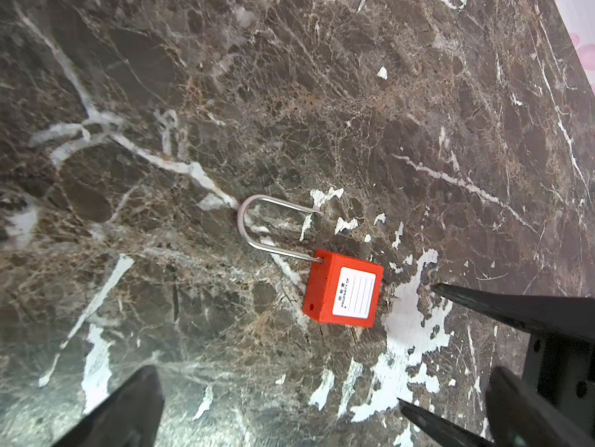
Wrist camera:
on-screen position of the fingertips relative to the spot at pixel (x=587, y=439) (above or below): above
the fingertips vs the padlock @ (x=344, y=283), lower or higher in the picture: lower
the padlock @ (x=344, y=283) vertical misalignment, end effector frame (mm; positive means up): -49
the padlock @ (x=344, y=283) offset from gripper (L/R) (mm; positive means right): 17
